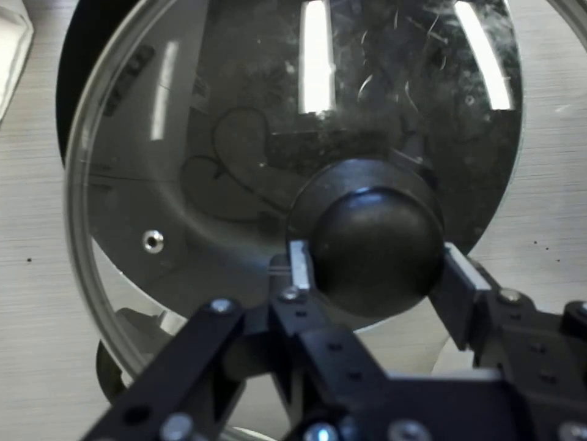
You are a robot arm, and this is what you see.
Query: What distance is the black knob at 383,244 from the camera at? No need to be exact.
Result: 15 centimetres
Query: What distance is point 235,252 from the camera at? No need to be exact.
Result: 21 centimetres
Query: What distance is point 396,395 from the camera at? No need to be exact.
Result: 8 centimetres
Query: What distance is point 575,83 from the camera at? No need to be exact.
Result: 33 centimetres
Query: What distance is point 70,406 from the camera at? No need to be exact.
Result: 38 centimetres
